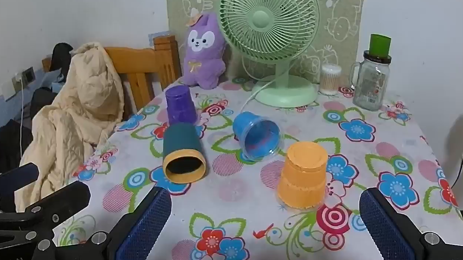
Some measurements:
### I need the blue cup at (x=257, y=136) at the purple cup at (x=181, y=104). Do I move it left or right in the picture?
left

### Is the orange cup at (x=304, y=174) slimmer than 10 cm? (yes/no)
yes

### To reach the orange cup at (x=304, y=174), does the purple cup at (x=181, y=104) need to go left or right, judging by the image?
right

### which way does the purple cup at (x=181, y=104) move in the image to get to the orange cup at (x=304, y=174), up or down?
down

